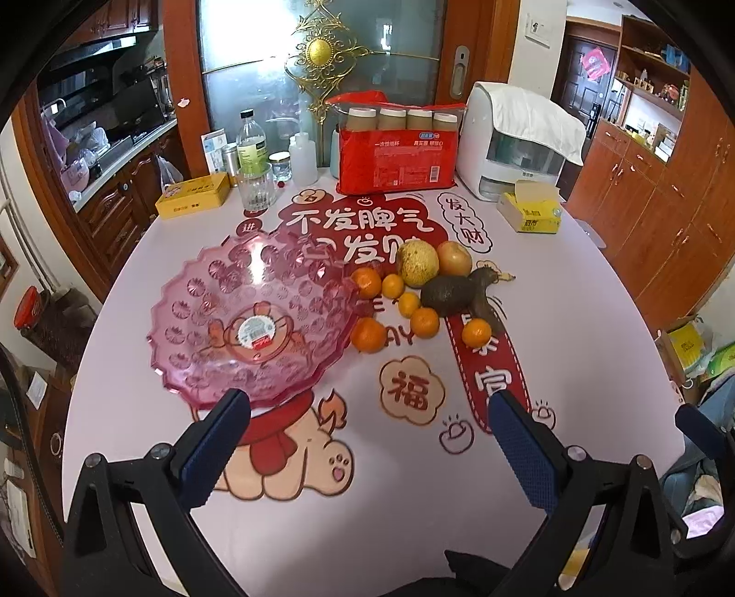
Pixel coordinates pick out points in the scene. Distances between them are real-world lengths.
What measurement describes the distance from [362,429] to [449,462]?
0.356 feet

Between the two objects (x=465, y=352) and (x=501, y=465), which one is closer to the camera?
(x=501, y=465)

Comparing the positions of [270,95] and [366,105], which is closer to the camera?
[366,105]

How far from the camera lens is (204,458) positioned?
0.231 feet

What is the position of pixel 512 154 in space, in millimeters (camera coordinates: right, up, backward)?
(338, 365, -515)

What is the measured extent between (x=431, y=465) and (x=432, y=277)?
0.832 feet

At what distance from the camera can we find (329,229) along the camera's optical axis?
0.52m

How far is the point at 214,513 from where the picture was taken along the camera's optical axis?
225mm

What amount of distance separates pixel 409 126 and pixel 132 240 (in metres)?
1.58

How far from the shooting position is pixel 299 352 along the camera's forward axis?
34.9 cm

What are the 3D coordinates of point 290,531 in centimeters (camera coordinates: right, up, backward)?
(-8.0, -23.3, -22.6)

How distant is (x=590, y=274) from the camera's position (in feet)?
1.63

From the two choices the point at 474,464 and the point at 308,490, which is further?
the point at 474,464

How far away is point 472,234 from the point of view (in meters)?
0.54

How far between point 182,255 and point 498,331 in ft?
1.92

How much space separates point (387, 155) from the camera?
0.53m

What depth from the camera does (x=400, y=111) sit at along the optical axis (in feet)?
1.57

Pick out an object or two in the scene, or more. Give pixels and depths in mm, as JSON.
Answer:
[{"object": "blackened banana", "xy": [481, 277], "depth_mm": 419}, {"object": "dark avocado", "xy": [448, 296], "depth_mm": 372}, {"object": "pink plastic fruit bowl", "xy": [221, 363], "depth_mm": 332}, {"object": "yellow tissue box", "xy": [531, 211], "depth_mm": 525}, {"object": "apple", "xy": [454, 258], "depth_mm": 409}, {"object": "yellow tin", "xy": [193, 195], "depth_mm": 534}]
